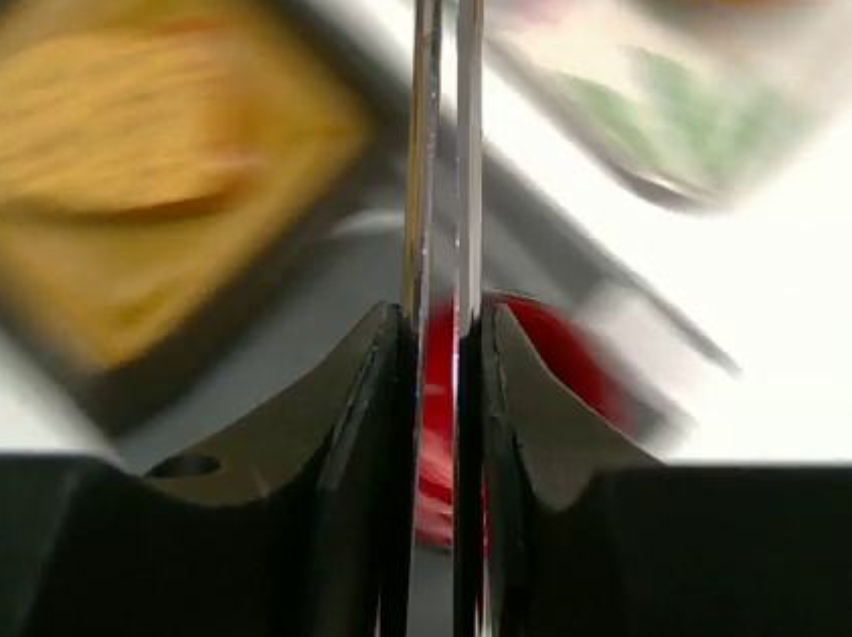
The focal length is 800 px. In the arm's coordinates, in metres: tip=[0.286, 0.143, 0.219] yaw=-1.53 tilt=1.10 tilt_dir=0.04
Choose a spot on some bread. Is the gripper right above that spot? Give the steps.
Bread: at (92, 122)
Spot straight below the gripper: (452, 369)
Offset right in the image ≈ -0.166 m
Offset up in the image ≈ 0.107 m
Image right, in the arm's axes = (cos(yaw), sin(yaw)) = (cos(-1.53), sin(-1.53)) = (0.041, -0.999)
Image up, in the arm's axes = (-sin(yaw), cos(yaw)) = (0.999, 0.041)
Move = offset right · image right + offset up · image up = -0.166 · (0.041, -0.999) + 0.107 · (0.999, 0.041) = (0.100, 0.170) m
Goal = tip + move = (0.286, 0.143) + (0.100, 0.170) = (0.386, 0.313) m
Distance to move = √(0.100² + 0.170²) = 0.197 m
Lined up (within 0.02 m)? 0.197 ≥ 0.02, so no
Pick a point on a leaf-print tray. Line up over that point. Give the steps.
Leaf-print tray: at (693, 92)
Spot straight below the gripper: (452, 369)
Offset right in the image ≈ 0.109 m
Offset up in the image ≈ 0.129 m
Image right, in the arm's axes = (cos(yaw), sin(yaw)) = (cos(-1.53), sin(-1.53)) = (0.041, -0.999)
Image up, in the arm's axes = (-sin(yaw), cos(yaw)) = (0.999, 0.041)
Move = offset right · image right + offset up · image up = 0.109 · (0.041, -0.999) + 0.129 · (0.999, 0.041) = (0.133, -0.104) m
Goal = tip + move = (0.286, 0.143) + (0.133, -0.104) = (0.419, 0.039) m
Distance to move = √(0.133² + (-0.104)²) = 0.169 m
Lined up to begin with (within 0.02 m)? 0.169 ≥ 0.02, so no
